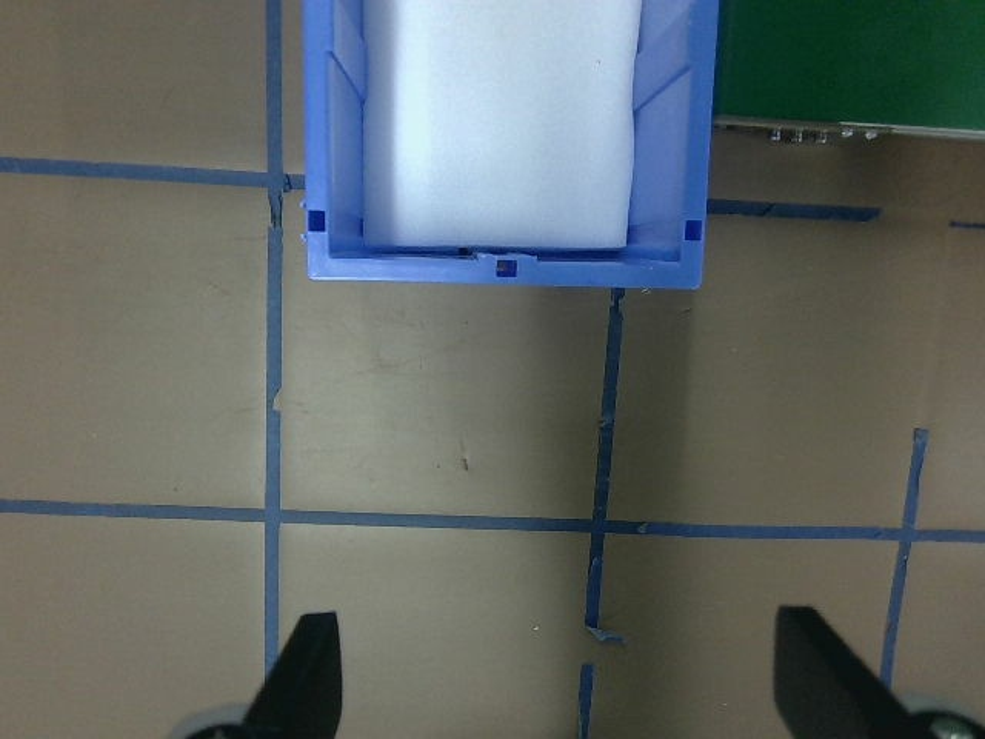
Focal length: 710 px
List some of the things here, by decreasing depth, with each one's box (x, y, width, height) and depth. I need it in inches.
- white foam sheet: [363, 0, 277, 249], 17.6 in
- green board: [716, 0, 269, 132], 16.4 in
- blue plastic bin: [303, 0, 414, 288], 14.5 in

